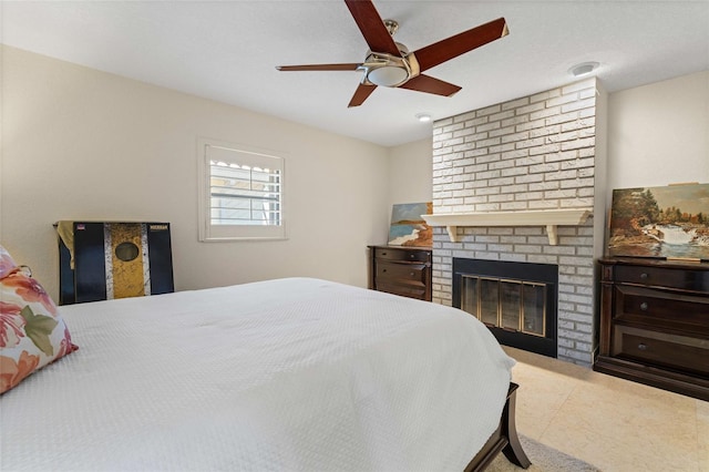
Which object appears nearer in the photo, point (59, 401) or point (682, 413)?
point (59, 401)

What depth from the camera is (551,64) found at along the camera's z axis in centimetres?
236

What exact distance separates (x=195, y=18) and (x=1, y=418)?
81.5 inches

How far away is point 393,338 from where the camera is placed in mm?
1141

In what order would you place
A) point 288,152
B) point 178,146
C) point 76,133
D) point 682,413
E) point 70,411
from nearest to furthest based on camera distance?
1. point 70,411
2. point 682,413
3. point 76,133
4. point 178,146
5. point 288,152

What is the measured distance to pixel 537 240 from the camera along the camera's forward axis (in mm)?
2906

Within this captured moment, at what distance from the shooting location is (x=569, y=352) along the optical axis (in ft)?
8.94

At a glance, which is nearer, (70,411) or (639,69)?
(70,411)

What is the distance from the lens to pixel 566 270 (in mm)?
2742

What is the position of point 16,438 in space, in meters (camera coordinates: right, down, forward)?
(-0.63, 0.37, 0.58)

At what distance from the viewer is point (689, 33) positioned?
6.56ft

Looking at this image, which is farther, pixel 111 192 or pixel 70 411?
pixel 111 192

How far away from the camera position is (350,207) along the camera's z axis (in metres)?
4.30

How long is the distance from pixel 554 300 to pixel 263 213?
298cm

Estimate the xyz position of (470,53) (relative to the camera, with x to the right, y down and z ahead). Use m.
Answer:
(0.82, -1.30, 2.23)

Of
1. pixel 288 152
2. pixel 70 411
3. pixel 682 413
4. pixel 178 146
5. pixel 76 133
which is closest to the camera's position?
pixel 70 411

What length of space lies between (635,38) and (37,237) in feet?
14.1

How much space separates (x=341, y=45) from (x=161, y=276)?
2.25 m

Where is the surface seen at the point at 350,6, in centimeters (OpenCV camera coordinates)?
(-2, -97, 132)

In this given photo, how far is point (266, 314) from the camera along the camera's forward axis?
57.4 inches

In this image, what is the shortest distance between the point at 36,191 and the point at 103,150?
520 mm

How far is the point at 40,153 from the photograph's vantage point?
224cm

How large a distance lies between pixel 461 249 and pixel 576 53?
75.8 inches
